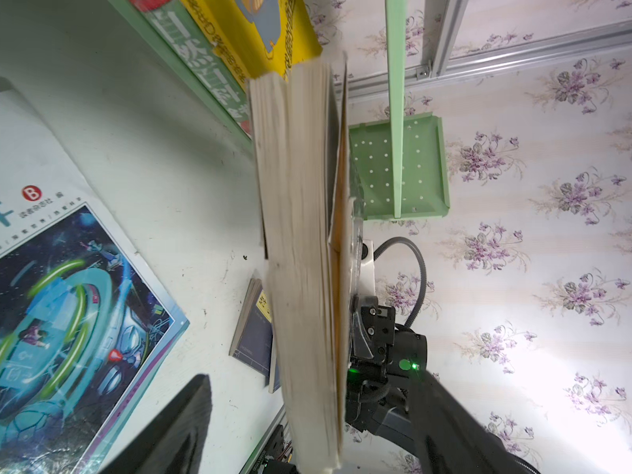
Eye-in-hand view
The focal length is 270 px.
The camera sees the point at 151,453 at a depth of 6.1cm.
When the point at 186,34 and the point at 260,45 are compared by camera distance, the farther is the point at 260,45.
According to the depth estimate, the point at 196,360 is 36.0cm from the camera.
